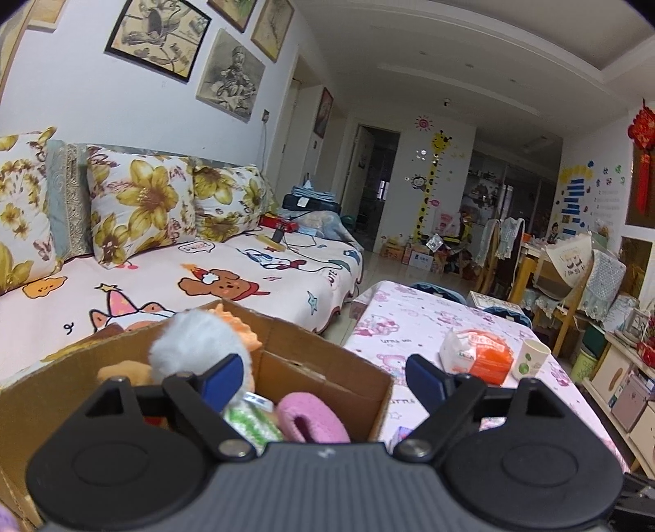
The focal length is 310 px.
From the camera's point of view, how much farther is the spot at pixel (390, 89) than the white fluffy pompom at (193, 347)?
2.82 m
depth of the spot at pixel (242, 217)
1.32 m
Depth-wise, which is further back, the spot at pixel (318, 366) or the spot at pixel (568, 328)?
the spot at pixel (568, 328)
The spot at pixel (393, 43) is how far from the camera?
1.94 m
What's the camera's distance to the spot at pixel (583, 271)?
1.34 m
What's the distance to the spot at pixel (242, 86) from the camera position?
1.43 m
